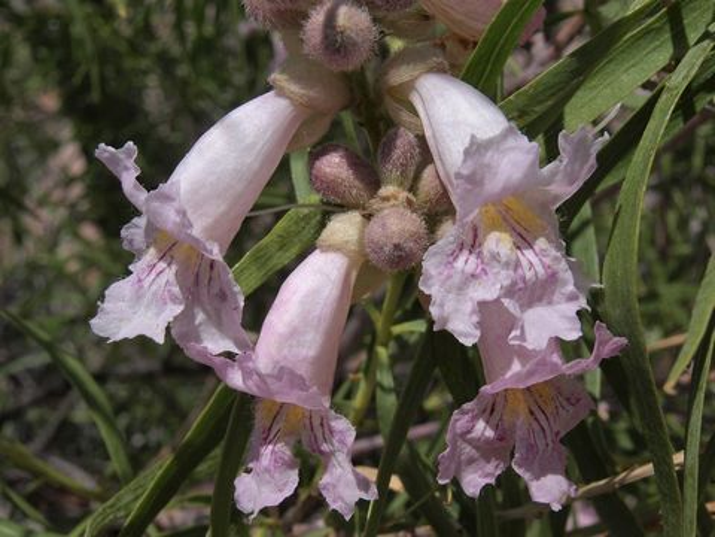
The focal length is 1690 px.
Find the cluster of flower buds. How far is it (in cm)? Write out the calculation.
Location: (386, 196)
Endpoints: (332, 143), (428, 245)
Apparent span = √((428 − 332)² + (245 − 143)²) = 140 px
True span ≈ 1.7 cm
Depth = focal length × true span ÷ apparent span = 1690 × 1.7 ÷ 140 = 20.5 cm
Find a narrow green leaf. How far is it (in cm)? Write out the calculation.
Location: (277, 248)
Endpoints: (239, 284), (319, 211)
Apparent span = √((319 − 239)² + (284 − 211)²) = 108 px
True span ≈ 1.4 cm
Depth = focal length × true span ÷ apparent span = 1690 × 1.4 ÷ 108 = 21.9 cm
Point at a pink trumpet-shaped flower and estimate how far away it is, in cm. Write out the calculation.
Location: (499, 220)
Endpoints: (466, 85), (529, 348)
Apparent span = √((529 − 466)² + (348 − 85)²) = 270 px
True span ≈ 3.1 cm
Depth = focal length × true span ÷ apparent span = 1690 × 3.1 ÷ 270 = 19.4 cm
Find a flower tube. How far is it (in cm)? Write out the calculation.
Location: (303, 379)
Endpoints: (276, 504), (335, 218)
Apparent span = √((335 − 276)² + (504 − 218)²) = 292 px
True span ≈ 3.6 cm
Depth = focal length × true span ÷ apparent span = 1690 × 3.6 ÷ 292 = 20.8 cm
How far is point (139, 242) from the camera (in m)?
0.203
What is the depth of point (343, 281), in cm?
21.2
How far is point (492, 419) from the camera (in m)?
0.202
